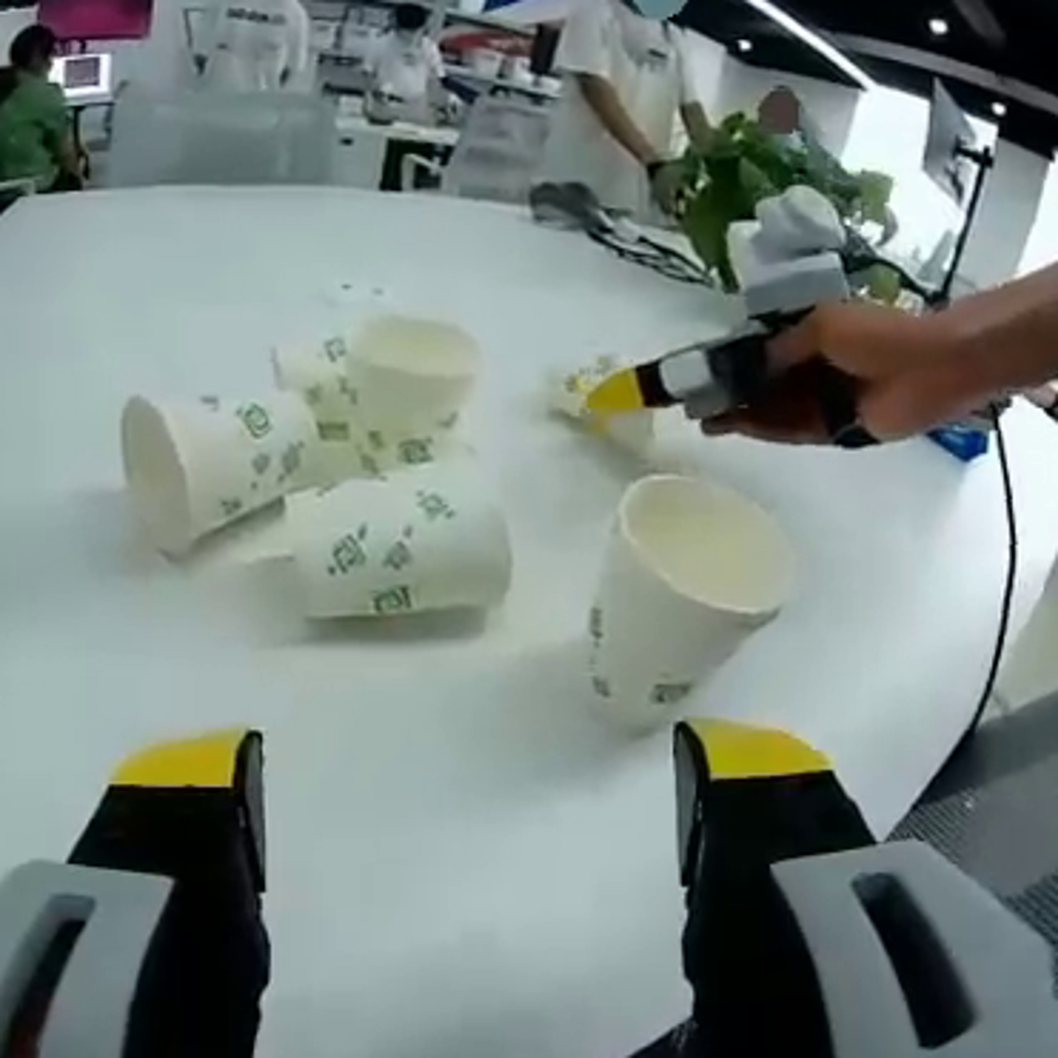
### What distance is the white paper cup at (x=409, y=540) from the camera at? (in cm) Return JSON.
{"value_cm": 23.2}

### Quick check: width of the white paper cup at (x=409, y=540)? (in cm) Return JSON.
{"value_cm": 5.7}

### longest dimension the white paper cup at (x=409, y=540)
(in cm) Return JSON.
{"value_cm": 8.6}

